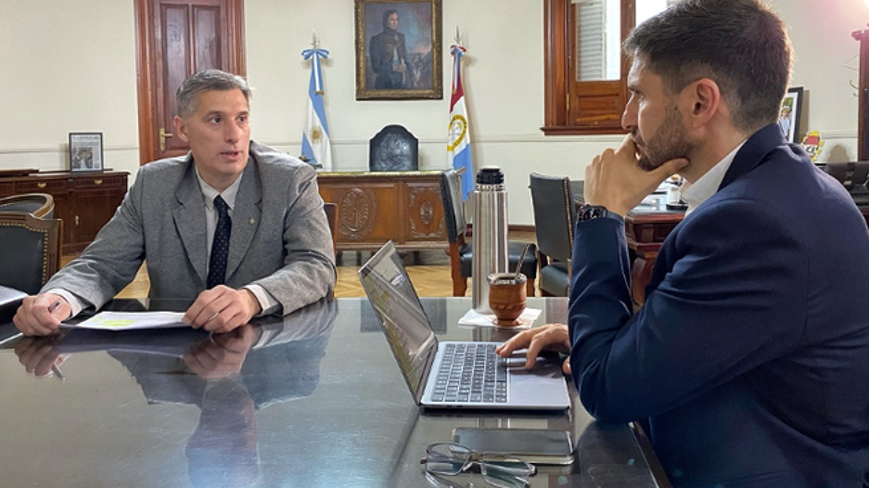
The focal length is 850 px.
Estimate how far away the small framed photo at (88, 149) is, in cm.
771.9
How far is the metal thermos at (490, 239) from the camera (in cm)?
175.5
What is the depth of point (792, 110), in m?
6.00
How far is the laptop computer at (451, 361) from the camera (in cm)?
125.3
